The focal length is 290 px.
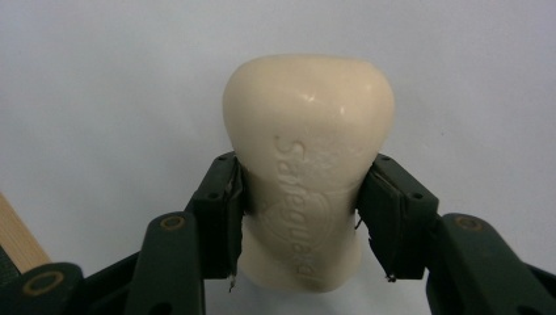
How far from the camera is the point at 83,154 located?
0.449 ft

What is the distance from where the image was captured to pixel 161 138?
0.137 m

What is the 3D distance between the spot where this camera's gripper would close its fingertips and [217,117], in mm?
52

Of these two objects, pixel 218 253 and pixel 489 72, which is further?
pixel 489 72

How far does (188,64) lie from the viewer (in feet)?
0.449

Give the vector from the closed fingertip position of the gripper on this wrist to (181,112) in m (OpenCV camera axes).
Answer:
(-0.055, -0.028, 0.025)

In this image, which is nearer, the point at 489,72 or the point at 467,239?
the point at 467,239

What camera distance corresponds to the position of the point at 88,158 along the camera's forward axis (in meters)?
0.137

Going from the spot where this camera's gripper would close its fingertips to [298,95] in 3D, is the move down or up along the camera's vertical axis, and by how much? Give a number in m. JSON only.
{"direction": "up", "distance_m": 0.022}

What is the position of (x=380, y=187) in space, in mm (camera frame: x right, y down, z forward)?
(29, 8, 81)

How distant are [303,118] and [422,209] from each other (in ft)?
0.122

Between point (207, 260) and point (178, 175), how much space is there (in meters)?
0.070

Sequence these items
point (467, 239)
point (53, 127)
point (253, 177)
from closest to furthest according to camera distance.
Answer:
point (467, 239) < point (253, 177) < point (53, 127)

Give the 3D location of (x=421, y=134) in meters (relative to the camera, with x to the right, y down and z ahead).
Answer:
(0.070, -0.011, 0.137)

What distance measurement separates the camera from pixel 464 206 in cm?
13.7

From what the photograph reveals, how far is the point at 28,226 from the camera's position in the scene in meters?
0.137

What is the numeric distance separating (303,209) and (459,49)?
0.387ft

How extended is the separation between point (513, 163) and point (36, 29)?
23.9cm

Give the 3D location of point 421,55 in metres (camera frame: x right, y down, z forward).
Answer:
(0.070, -0.049, 0.137)

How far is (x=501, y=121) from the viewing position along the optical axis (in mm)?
137

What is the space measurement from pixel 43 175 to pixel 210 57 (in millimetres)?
99

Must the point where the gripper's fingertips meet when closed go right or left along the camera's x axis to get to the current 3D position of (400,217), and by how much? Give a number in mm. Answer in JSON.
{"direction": "right", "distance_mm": 23}

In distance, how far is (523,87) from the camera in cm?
13.7

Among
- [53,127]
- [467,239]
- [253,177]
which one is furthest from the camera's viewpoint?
[53,127]

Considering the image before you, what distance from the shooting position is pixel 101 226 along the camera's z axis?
0.450 ft

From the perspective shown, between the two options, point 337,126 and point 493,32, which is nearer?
point 337,126

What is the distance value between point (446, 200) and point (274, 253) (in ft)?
0.310
